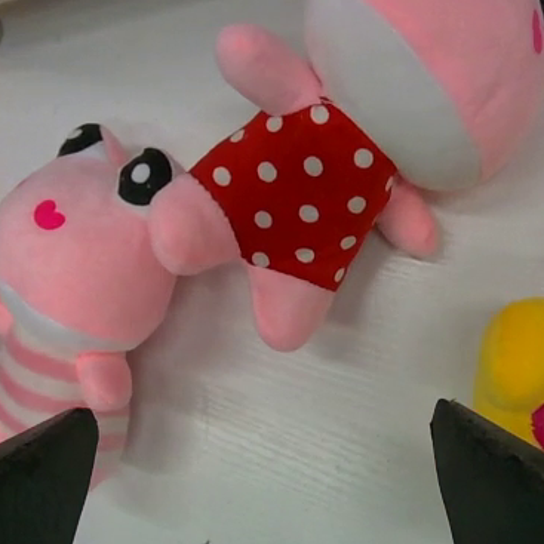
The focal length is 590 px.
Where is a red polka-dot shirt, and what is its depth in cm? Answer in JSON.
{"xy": [301, 181], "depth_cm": 23.9}
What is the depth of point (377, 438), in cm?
30.2
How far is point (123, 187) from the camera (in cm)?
27.3
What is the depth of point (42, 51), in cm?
36.7
